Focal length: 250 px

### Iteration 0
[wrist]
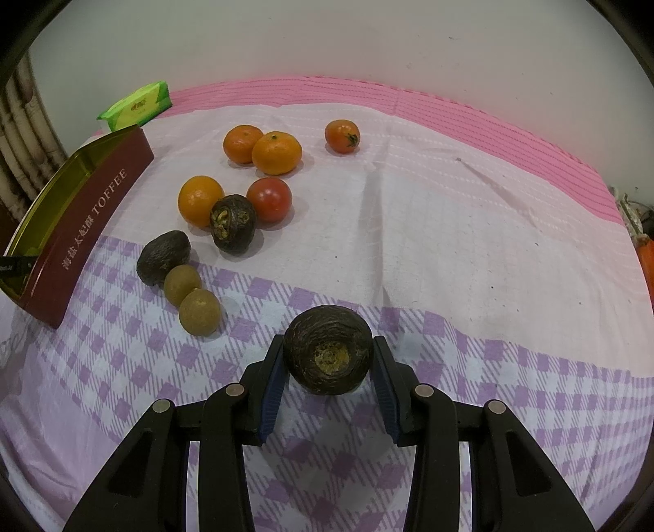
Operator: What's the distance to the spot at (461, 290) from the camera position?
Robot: roughly 0.141 m

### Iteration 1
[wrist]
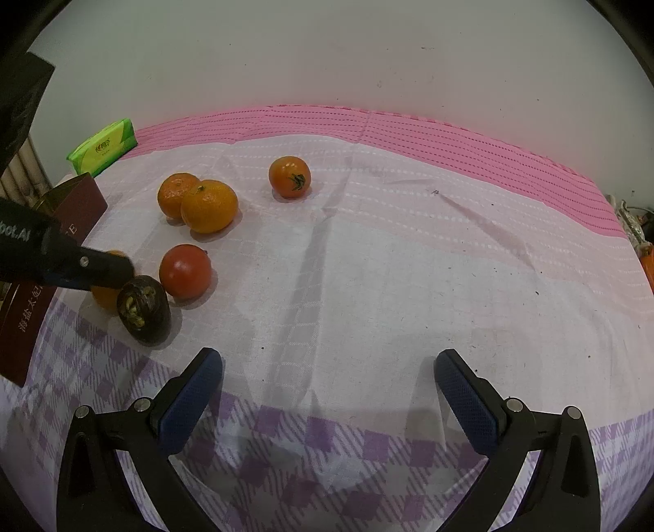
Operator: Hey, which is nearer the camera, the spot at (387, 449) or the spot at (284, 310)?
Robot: the spot at (387, 449)
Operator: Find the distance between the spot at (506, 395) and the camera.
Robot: roughly 0.094 m
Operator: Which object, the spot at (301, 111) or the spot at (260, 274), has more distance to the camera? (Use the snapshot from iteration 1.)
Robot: the spot at (301, 111)
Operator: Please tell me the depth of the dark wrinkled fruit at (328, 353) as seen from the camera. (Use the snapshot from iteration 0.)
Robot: roughly 0.102 m

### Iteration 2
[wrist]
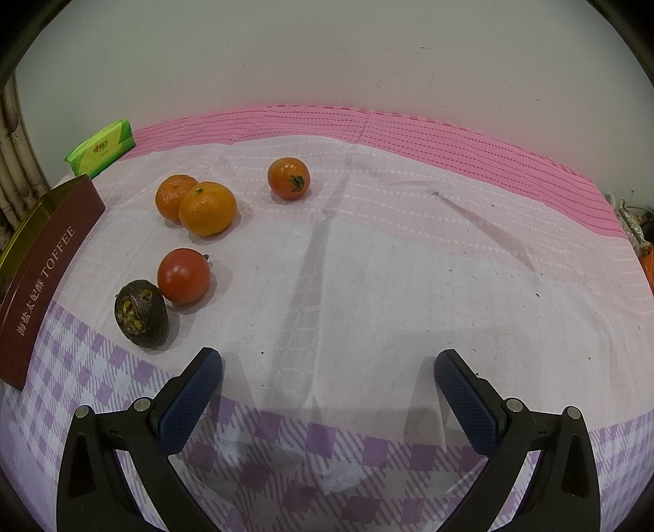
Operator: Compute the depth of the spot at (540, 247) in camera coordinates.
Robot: roughly 0.154 m
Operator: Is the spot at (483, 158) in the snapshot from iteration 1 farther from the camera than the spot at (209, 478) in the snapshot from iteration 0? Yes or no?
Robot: yes
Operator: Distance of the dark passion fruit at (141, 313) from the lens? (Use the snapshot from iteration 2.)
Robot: roughly 0.095 m
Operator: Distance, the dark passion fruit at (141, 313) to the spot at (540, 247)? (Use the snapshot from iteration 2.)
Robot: roughly 0.276 m
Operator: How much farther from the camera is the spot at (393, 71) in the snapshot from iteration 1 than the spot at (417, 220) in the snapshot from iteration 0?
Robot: 0.096 m
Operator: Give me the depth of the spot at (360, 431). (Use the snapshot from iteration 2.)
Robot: roughly 0.091 m
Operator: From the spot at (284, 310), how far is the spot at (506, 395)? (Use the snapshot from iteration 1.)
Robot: roughly 0.124 m
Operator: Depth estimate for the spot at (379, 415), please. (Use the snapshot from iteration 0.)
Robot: roughly 0.107 m
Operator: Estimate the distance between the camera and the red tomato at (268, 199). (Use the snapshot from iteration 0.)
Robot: roughly 0.148 m
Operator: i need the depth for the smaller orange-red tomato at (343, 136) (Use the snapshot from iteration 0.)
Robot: roughly 0.192 m
